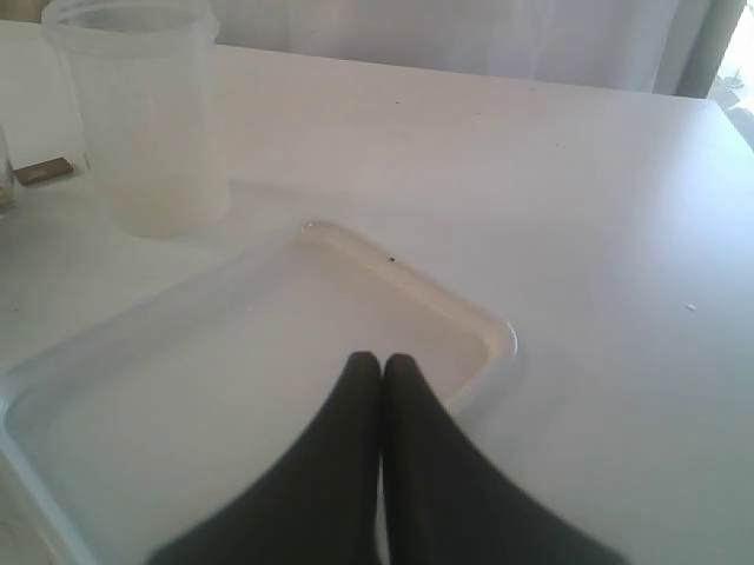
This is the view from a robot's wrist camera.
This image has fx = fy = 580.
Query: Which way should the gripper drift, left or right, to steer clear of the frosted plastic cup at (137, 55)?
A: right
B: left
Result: A
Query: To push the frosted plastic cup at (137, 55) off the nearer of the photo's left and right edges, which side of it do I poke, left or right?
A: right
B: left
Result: A
